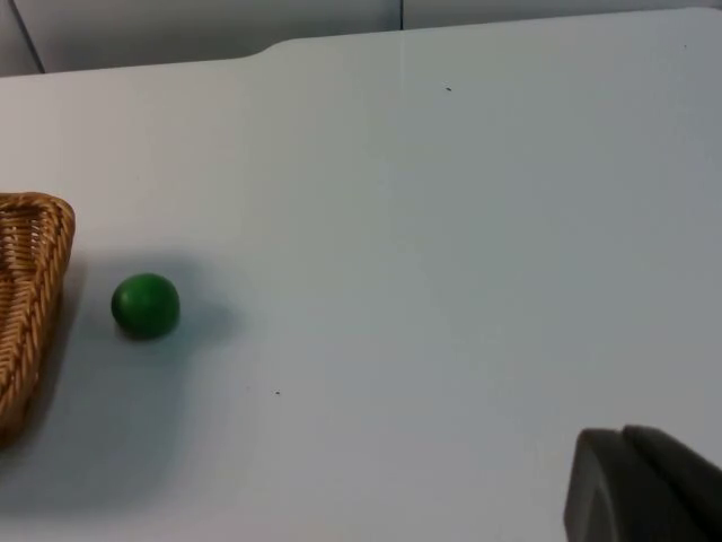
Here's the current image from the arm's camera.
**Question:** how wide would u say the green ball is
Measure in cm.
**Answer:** 4.2 centimeters

